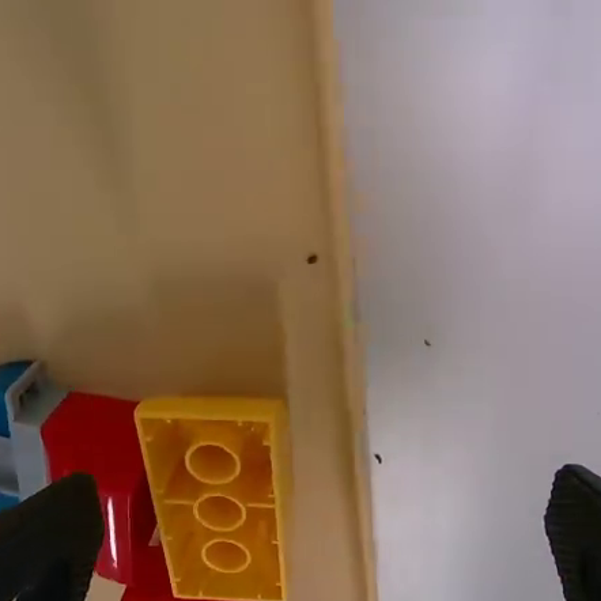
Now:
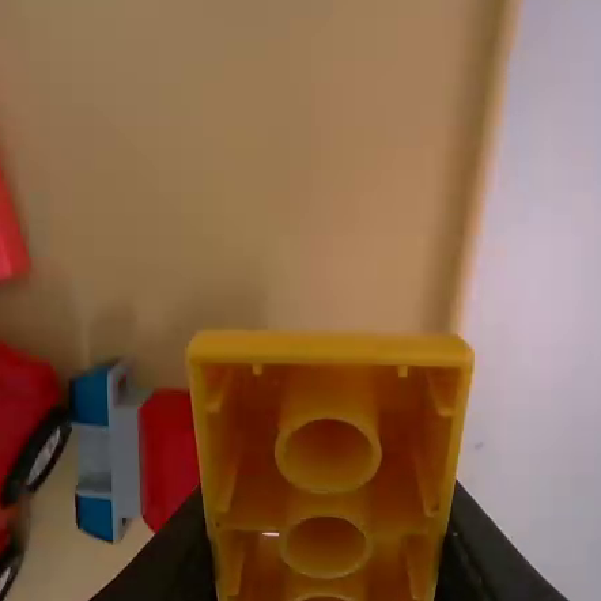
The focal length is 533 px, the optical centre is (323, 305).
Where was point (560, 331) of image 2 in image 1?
[526, 172]
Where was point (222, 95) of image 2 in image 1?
out of view
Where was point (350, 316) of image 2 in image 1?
[237, 208]
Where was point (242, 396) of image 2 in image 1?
on the gripper
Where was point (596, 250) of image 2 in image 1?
[563, 43]
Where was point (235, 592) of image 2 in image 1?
on the gripper
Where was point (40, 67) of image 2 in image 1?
out of view
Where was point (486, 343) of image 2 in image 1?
[425, 208]
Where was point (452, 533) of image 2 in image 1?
on the gripper
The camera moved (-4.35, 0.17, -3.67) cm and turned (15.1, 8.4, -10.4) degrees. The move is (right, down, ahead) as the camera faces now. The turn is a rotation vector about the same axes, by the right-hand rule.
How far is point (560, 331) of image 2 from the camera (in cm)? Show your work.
Match in image 1: (526, 172)
Lens distortion: small
Corrected for the turn = (526, 172) rotated by (-15.1, -8.4, 10.4) degrees = (444, 346)
Parallax in x = 444 - 560 = -116 px
Pixels from centre = 444 - 323 = 121 px
Depth = (focal length · move right - pixels from centre · move ahead) / parallax = (533 · (-4.35) - 121 · (-3.67)) / (-116) = (-2318.55 - (-444.07)) / (-116) = -1874.48 / (-116) = 16.2 cm
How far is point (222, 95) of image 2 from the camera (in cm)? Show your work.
Match in image 1: out of view, so can't triangulate
Depth by eye ≈ 14.5 cm
